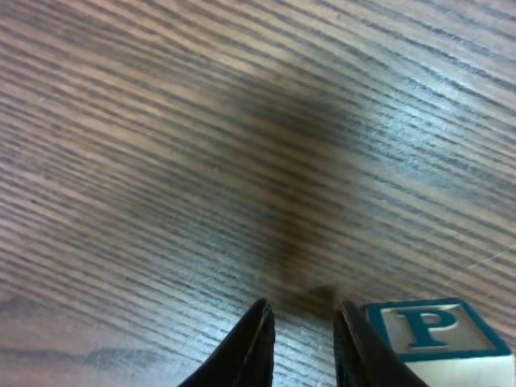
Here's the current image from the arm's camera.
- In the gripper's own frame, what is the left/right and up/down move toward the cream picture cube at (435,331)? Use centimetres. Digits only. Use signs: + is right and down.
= (+3.6, +0.0)
